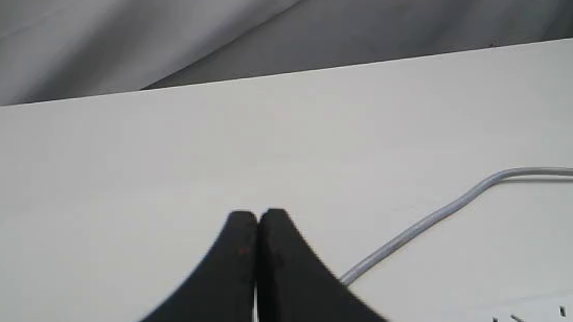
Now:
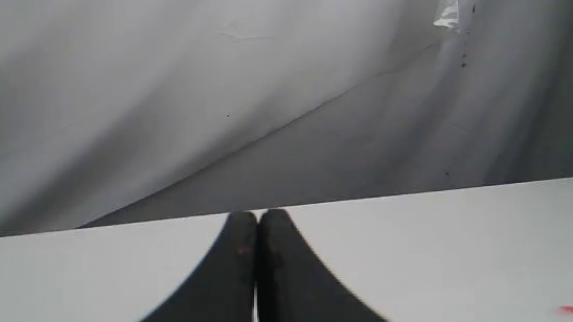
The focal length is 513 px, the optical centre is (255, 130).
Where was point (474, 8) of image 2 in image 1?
out of view
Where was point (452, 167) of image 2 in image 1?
[497, 37]
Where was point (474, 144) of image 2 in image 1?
[523, 11]
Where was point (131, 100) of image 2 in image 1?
out of view
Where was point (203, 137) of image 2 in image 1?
[226, 7]
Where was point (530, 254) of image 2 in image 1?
out of view
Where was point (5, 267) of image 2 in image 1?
[26, 127]
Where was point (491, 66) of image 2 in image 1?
out of view
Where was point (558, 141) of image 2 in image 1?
out of view
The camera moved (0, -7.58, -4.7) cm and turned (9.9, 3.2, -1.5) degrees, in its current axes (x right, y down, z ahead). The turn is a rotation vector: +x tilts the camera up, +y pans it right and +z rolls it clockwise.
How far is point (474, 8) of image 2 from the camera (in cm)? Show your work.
Match in image 1: out of view, so can't triangulate
Depth by eye: about 109.0 cm
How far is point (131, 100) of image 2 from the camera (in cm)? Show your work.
Match in image 1: out of view, so can't triangulate
Depth by eye: about 95.4 cm
